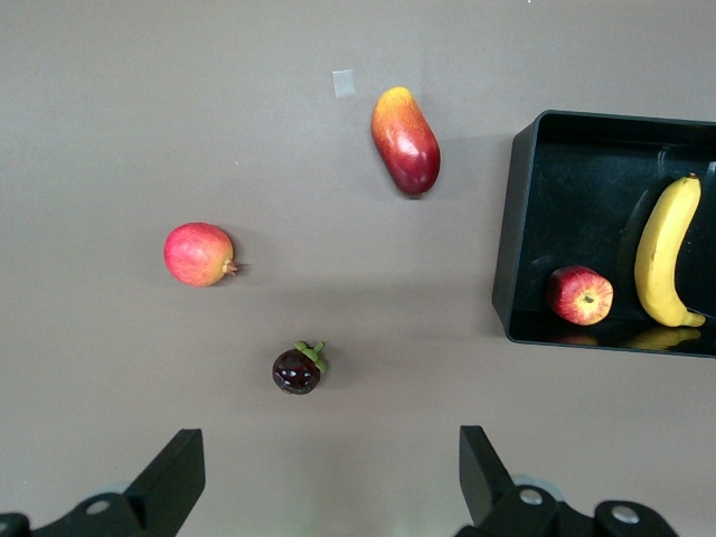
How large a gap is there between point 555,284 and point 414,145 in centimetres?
23.5

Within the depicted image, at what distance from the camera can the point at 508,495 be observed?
10.8 centimetres

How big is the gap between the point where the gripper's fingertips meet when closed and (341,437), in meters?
0.48

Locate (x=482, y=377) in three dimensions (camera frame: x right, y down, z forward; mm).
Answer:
(164, 141, 584)

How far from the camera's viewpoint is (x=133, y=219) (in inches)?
21.75

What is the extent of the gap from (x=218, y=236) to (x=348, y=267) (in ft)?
0.54

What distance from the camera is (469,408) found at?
1.951 feet

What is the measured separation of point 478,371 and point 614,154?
0.32 m

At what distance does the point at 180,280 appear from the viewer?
1.689 ft

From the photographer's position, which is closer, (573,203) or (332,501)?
(573,203)

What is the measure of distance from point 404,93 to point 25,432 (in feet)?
2.31

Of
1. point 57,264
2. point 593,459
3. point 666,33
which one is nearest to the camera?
point 666,33

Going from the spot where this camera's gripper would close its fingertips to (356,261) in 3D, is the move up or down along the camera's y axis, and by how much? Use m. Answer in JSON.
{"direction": "up", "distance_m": 0.078}

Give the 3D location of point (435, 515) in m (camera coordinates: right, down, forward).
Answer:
(0.109, 0.356, 0.634)

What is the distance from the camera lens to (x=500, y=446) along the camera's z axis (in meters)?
0.61

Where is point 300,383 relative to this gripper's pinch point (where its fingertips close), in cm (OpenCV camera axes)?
(-6.5, 7.3, 37.2)

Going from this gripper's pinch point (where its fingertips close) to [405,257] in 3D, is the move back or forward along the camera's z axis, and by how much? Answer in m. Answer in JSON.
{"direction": "forward", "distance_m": 0.388}

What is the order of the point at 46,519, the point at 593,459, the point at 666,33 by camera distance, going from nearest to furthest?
the point at 666,33 < the point at 593,459 < the point at 46,519

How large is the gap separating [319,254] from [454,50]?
0.29 metres

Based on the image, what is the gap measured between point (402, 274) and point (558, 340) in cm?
19.8

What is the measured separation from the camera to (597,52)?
49.6 cm

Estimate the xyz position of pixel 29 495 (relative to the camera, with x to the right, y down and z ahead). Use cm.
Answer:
(-50.0, 33.4, 65.0)

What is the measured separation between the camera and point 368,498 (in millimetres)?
632

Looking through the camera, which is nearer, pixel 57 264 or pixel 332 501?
pixel 57 264

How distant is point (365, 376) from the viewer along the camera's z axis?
58.9 cm

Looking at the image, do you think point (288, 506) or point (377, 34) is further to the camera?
point (288, 506)

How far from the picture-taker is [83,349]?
1.952 ft
